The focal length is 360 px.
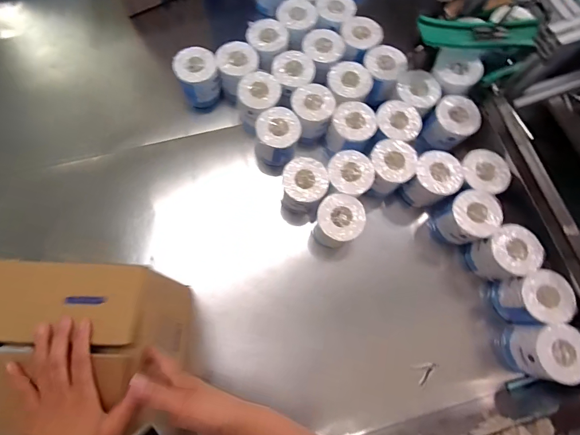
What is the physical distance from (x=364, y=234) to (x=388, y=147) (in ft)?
0.65

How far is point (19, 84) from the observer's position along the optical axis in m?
1.02

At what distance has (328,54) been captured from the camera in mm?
850

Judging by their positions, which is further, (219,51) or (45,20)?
(45,20)

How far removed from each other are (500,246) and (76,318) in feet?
2.49

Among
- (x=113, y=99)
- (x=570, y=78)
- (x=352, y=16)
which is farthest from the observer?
(x=570, y=78)

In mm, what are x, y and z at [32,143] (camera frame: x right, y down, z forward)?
(-811, -235, 1067)

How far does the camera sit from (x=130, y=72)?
99.0cm

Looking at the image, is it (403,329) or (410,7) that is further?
(410,7)

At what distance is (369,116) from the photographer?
2.637ft

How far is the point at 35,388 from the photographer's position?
1.269 feet

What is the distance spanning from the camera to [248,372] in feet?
2.63

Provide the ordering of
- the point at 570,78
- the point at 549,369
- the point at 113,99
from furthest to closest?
the point at 570,78
the point at 113,99
the point at 549,369

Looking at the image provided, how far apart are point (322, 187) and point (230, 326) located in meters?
0.38

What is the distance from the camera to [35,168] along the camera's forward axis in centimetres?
109.1

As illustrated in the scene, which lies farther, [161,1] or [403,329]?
[161,1]

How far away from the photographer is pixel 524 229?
759mm

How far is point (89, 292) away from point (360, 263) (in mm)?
558

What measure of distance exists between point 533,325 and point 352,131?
531 mm

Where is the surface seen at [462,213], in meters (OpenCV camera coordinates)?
(0.352, -0.010, 0.766)

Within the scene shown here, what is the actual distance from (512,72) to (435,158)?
261mm

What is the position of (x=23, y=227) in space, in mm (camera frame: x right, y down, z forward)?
(-851, 31, 1094)

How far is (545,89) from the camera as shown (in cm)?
106.4
